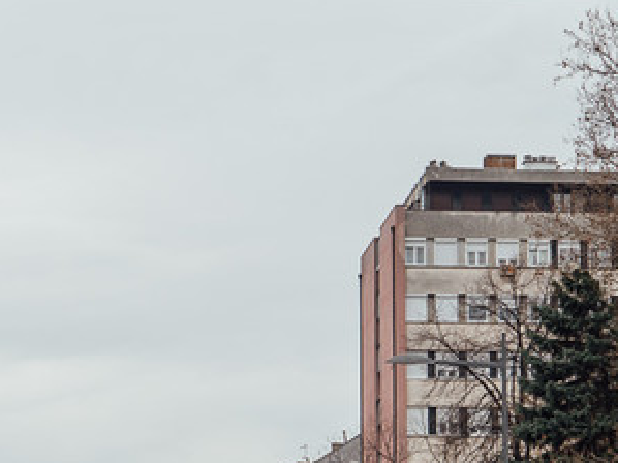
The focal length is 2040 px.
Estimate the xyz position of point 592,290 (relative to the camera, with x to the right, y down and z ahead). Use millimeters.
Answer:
(8017, 1660, 57458)

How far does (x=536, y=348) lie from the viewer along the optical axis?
58151 millimetres

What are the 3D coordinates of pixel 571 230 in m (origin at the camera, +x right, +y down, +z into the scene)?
(5.92, -0.03, 45.83)

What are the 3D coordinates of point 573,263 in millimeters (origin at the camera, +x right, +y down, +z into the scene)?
(7673, 923, 58922)

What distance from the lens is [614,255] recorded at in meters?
45.3

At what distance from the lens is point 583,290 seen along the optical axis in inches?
2269

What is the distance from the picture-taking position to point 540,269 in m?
66.5

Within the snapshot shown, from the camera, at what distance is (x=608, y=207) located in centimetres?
4517

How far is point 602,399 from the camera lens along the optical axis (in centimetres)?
5678

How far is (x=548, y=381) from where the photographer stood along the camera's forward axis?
57526 millimetres

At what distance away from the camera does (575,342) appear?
5752 cm

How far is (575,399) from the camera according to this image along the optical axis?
2231 inches
